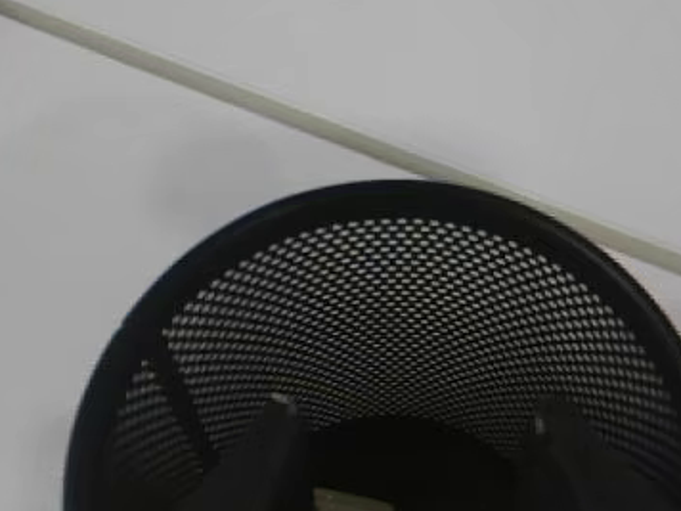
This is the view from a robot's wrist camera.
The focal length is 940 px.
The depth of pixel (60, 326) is 24.5 centimetres.
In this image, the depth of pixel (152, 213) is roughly 26.1 centimetres.
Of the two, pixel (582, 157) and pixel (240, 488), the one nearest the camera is pixel (240, 488).
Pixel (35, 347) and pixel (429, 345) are 11.1 centimetres apart.
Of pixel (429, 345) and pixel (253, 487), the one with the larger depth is pixel (429, 345).
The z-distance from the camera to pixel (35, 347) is 24.2 centimetres.
